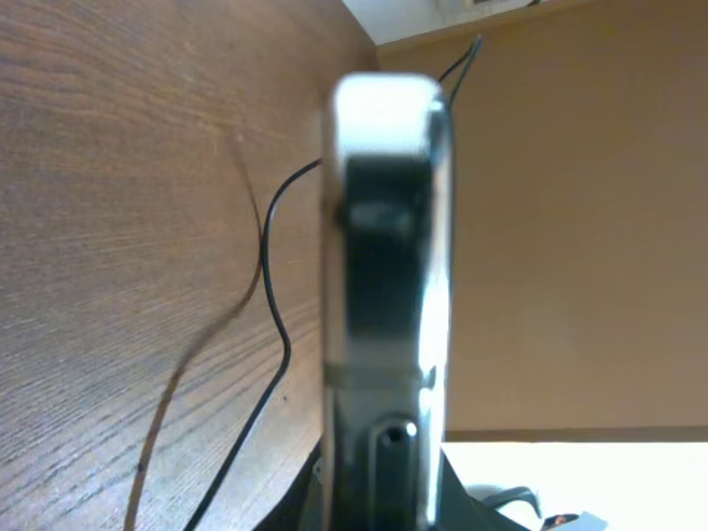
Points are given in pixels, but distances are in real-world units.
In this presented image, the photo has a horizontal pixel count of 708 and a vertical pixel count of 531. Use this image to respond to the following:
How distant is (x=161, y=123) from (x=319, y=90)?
12.40 inches

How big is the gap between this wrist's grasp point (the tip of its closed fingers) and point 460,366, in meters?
0.907

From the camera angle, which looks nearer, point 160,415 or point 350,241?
point 350,241

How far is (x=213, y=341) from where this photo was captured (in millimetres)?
293

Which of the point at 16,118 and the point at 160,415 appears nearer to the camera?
the point at 16,118

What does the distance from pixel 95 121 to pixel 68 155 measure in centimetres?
2.6

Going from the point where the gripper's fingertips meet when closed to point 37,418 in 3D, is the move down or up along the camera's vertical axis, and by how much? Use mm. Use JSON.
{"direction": "down", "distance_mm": 22}

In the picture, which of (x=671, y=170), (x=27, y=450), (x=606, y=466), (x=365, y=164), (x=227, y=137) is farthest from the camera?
(x=606, y=466)

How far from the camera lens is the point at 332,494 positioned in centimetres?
6.1

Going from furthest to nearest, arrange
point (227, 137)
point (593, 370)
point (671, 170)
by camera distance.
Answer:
point (593, 370), point (671, 170), point (227, 137)

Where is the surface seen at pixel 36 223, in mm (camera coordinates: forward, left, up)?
(195, 123, 16)

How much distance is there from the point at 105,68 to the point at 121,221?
0.076 meters

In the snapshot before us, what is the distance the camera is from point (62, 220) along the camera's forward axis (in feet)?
0.677

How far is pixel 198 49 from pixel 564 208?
730 millimetres

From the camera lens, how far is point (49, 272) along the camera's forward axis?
0.197 m

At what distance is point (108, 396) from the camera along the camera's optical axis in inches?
8.47

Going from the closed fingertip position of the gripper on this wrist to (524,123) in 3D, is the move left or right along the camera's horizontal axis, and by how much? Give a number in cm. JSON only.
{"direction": "right", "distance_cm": 31.2}

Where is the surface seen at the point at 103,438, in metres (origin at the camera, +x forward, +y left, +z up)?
(0.209, 0.105, -0.073)

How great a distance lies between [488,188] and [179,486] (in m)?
0.782

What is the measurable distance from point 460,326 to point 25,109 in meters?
0.848

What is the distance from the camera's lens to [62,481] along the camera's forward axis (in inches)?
7.43

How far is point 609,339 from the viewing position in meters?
0.865

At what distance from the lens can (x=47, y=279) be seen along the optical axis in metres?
0.196

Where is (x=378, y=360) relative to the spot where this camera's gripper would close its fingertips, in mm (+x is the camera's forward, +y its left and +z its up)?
(-33, 3, 21)

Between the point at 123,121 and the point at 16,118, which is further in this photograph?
the point at 123,121

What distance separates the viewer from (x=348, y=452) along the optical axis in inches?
2.55

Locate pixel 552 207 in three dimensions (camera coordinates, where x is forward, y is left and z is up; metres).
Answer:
(0.867, -0.370, 0.109)
